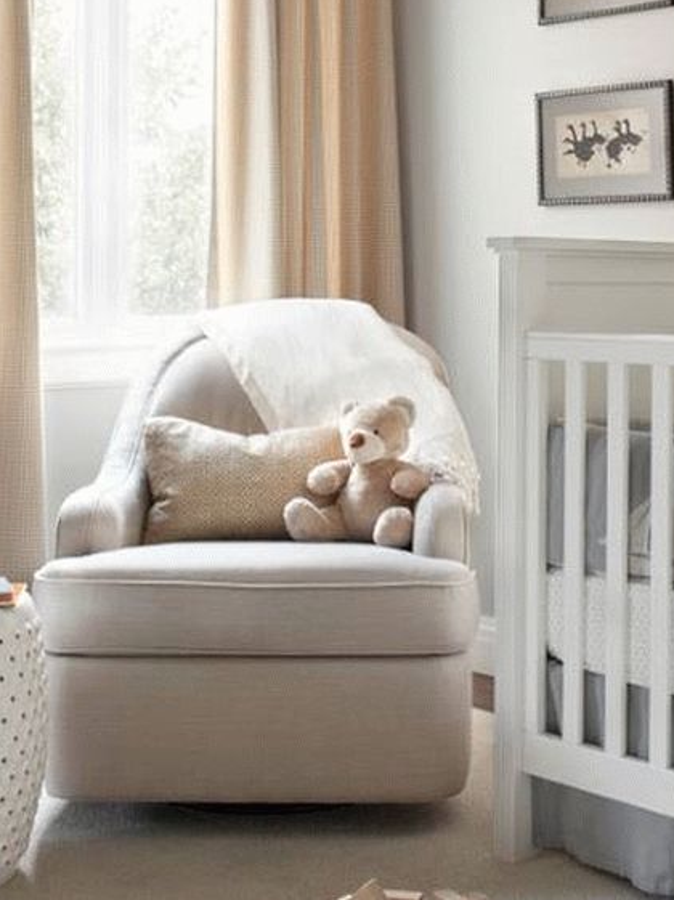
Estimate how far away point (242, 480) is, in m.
2.90
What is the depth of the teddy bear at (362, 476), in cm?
285.9
